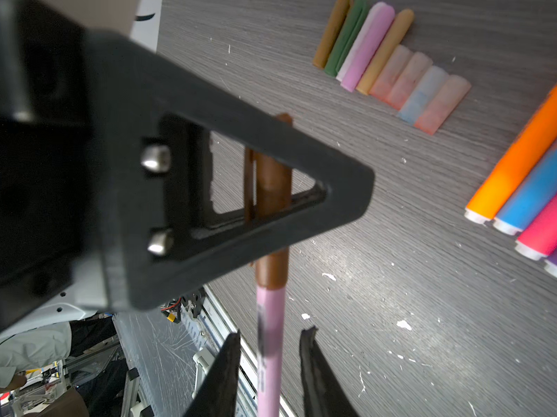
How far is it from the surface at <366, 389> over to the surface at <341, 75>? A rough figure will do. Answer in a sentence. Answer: The surface at <366, 389> and the surface at <341, 75> sit about 28 cm from each other.
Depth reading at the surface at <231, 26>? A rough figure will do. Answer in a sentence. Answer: In this image, the depth of the surface at <231, 26> is roughly 32 cm.
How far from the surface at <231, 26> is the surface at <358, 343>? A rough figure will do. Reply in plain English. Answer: Straight-line distance, the surface at <358, 343> to the surface at <231, 26>: 40 cm.
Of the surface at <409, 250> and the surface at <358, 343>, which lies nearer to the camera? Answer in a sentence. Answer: Comparing how far the surface at <409, 250> and the surface at <358, 343> are from the camera, the nearer is the surface at <409, 250>.
